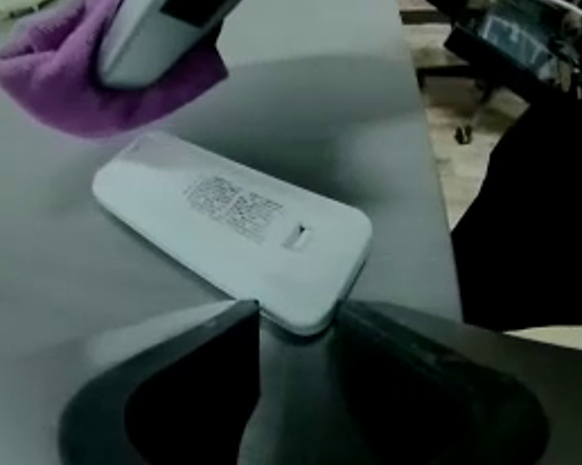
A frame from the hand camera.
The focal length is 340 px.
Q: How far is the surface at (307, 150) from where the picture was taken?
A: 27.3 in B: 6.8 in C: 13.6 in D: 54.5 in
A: B
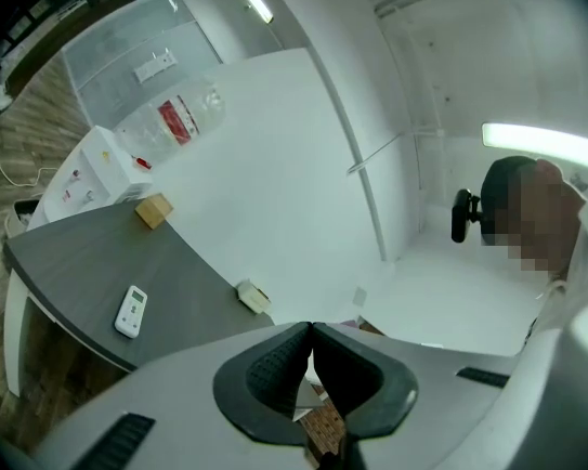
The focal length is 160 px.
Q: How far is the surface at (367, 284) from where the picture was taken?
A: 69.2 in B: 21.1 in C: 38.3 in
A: A
